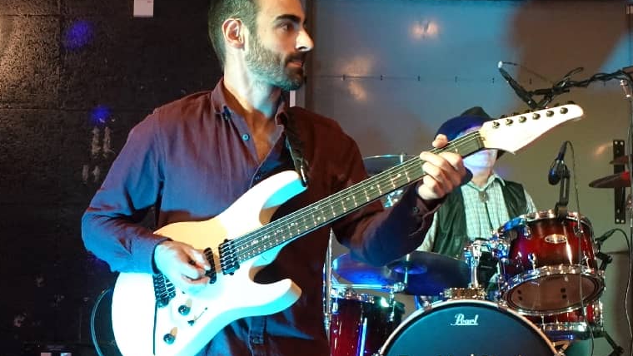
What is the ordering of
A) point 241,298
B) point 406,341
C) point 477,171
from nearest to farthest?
point 241,298 → point 406,341 → point 477,171

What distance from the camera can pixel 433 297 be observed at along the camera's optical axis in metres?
5.39

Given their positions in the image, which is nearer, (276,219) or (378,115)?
(276,219)

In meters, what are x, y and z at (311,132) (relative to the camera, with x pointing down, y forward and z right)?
(-0.14, 3.00, -0.02)

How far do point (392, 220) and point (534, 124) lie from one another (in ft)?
1.83

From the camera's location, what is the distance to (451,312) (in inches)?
186

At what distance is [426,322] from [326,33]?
235 centimetres

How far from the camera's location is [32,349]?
5416mm

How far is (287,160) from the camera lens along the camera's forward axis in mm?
2856

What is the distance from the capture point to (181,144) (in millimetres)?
2841

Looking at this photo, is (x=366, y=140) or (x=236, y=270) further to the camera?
(x=366, y=140)

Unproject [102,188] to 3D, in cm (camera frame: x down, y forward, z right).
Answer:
(3, 293, -65)

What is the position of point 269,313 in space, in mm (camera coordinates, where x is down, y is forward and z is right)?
(367, 2646, -129)

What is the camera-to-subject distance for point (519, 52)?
6.54 m

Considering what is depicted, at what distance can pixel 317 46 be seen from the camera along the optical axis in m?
6.36

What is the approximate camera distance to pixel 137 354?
2825 millimetres

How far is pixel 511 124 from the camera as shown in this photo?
2935 mm

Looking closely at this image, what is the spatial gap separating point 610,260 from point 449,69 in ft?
5.41

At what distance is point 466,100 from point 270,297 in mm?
4093

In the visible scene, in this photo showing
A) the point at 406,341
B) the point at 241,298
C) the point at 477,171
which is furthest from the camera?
the point at 477,171

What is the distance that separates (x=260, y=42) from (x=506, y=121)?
0.76 meters

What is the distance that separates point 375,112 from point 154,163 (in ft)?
12.0

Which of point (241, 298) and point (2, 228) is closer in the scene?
point (241, 298)
